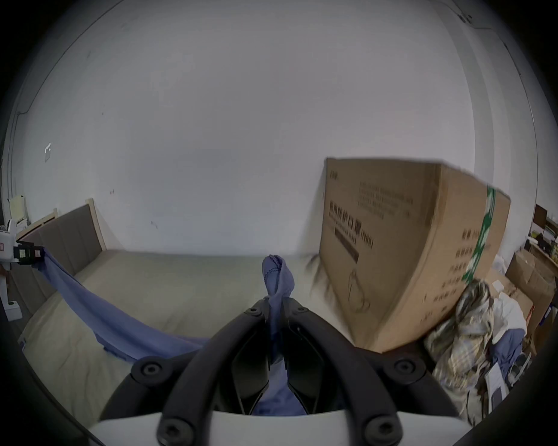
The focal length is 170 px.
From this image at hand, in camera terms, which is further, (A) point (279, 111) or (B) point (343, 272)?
(A) point (279, 111)

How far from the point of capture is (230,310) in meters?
0.52

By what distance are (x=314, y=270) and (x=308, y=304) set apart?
222 mm

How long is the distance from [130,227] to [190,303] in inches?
27.22

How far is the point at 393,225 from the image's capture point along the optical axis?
27.5 cm

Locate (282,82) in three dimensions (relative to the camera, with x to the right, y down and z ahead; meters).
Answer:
(0.016, -0.637, 0.606)

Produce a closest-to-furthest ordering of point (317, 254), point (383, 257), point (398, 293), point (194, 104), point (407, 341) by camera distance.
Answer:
point (398, 293) → point (383, 257) → point (407, 341) → point (194, 104) → point (317, 254)

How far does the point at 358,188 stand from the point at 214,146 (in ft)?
2.05

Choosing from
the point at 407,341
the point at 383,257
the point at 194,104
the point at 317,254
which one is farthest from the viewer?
the point at 317,254

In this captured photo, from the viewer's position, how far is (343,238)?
1.669ft

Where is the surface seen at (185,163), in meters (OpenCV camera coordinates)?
(-0.443, -0.286, 0.701)

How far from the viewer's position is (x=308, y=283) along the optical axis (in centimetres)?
67.0

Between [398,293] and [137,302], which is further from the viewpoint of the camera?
[137,302]

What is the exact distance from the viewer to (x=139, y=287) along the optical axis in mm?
550

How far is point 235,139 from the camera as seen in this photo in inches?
27.05

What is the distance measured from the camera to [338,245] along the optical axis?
54.5cm

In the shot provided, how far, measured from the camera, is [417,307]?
274mm

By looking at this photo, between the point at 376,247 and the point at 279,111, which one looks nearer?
the point at 376,247

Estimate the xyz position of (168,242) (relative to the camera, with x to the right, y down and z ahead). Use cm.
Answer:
(-61.8, 10.6, 82.9)

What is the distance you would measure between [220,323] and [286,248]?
51.6 cm

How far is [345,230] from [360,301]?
21.5 cm

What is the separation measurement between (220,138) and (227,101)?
0.594 feet

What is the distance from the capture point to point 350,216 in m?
0.46
